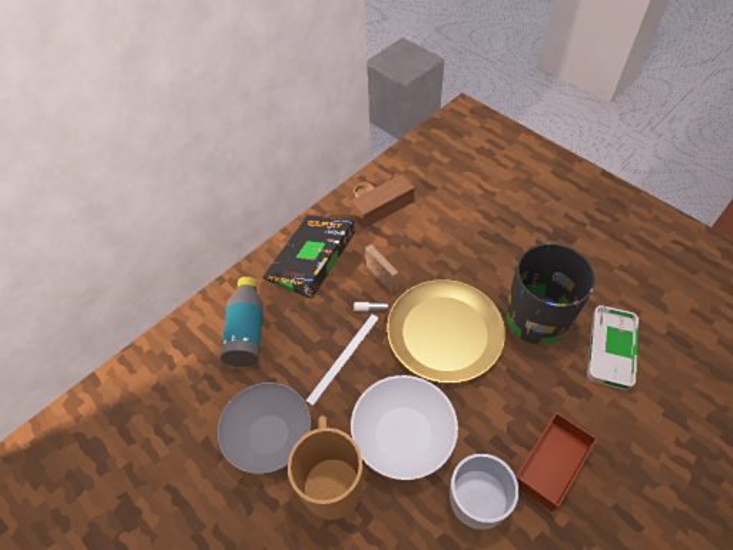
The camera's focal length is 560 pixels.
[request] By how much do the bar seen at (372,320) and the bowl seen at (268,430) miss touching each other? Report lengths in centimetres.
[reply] 2.1
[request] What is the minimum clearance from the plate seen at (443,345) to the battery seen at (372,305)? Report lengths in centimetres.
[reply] 0.9
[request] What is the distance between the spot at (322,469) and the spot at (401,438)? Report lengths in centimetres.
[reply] 11.0
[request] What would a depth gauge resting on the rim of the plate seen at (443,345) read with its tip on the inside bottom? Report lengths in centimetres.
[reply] 1.3
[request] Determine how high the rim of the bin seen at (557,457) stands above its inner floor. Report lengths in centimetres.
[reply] 3.0
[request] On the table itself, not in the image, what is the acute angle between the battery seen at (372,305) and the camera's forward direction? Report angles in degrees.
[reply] 85
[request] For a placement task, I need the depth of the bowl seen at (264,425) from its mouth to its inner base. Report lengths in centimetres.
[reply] 3.2
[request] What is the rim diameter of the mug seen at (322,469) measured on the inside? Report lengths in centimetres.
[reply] 7.7
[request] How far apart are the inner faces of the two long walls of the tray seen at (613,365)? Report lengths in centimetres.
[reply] 5.5
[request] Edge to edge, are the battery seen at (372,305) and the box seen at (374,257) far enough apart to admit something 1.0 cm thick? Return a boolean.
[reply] true
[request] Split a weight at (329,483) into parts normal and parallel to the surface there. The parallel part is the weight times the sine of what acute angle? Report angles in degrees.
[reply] 0
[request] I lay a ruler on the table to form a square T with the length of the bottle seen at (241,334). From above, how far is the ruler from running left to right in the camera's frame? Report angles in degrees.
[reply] 1
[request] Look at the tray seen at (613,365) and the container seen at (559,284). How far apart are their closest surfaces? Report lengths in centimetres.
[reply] 3.3
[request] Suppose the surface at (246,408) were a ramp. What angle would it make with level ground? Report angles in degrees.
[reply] 40
